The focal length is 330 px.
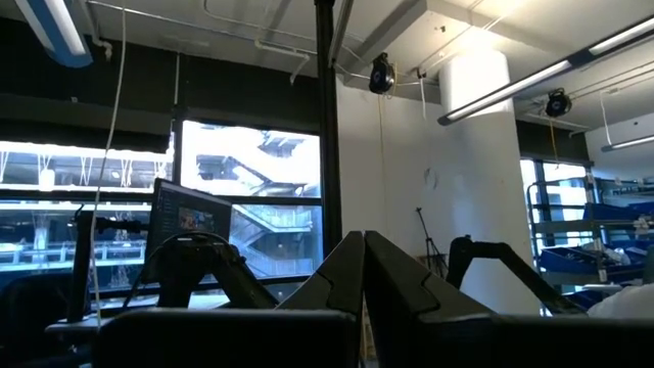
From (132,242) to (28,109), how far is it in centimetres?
138.4

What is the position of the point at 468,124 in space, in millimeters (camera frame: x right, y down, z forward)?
(1437, -658, 3428)

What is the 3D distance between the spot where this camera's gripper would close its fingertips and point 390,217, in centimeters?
338.5

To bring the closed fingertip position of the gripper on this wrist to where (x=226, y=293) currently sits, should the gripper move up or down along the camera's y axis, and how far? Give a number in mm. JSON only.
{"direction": "down", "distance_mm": 144}

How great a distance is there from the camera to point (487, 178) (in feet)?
10.740

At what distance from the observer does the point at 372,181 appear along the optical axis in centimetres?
343.3

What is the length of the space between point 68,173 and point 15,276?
905mm

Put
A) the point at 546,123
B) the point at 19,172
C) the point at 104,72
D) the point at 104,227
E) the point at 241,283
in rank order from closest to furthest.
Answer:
1. the point at 241,283
2. the point at 104,227
3. the point at 19,172
4. the point at 104,72
5. the point at 546,123

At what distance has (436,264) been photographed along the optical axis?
342.1 cm

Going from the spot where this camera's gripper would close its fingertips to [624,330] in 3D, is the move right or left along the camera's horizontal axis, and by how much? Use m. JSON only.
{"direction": "right", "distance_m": 0.021}

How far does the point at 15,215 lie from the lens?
2690 millimetres

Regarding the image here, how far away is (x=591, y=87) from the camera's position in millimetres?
4096

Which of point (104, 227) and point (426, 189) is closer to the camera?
point (104, 227)

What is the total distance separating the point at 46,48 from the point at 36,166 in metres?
1.431

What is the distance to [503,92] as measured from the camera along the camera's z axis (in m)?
2.670

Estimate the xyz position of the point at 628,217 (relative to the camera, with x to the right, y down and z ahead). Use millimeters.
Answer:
(3761, 374, 4123)

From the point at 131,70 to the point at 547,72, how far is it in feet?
11.883

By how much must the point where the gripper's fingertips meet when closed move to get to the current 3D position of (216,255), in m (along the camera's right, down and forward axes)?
(-0.195, 0.090, 0.426)

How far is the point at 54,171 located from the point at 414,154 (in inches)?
132.65

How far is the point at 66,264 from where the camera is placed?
2761 mm

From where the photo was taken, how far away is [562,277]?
345.8cm

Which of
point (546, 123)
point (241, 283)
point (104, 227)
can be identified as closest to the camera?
point (241, 283)

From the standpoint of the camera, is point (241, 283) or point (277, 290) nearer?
point (241, 283)

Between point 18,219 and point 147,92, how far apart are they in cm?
152.3

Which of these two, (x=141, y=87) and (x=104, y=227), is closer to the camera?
(x=104, y=227)

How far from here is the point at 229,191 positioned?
11.425 ft

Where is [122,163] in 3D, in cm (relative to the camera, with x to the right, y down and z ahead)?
(-198.0, -23.3, 312.5)
